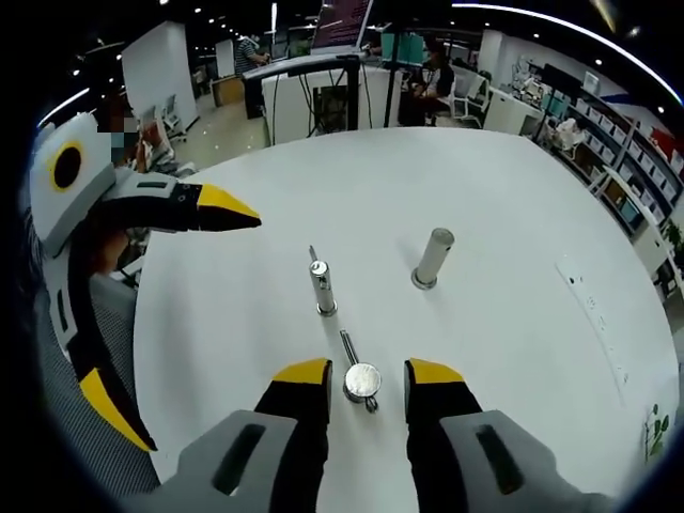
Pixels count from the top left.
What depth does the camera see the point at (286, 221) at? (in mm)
approximately 266 mm
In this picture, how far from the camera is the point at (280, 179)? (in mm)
approximately 323 mm
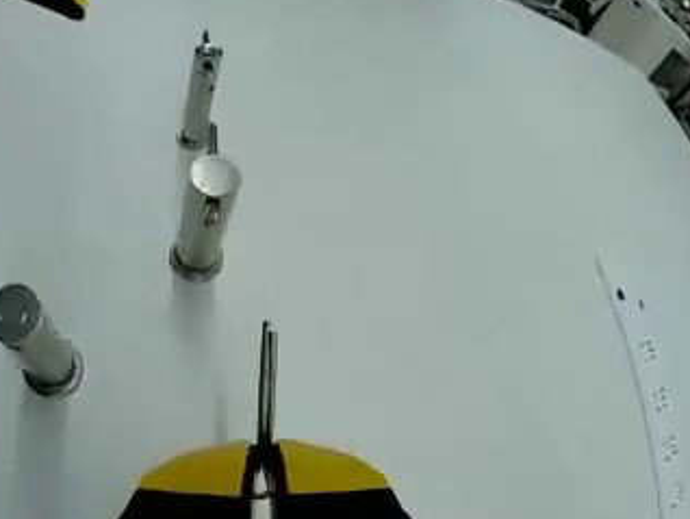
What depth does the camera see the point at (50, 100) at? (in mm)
approximately 222 mm
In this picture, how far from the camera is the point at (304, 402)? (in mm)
approximately 201 mm
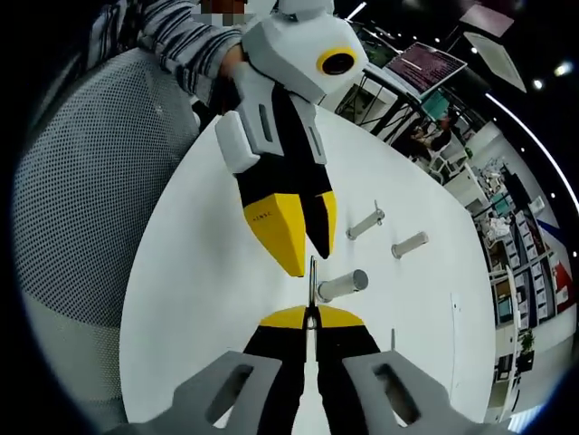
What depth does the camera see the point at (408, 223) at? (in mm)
approximately 361 mm
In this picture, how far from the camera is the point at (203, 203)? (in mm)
approximately 197 mm
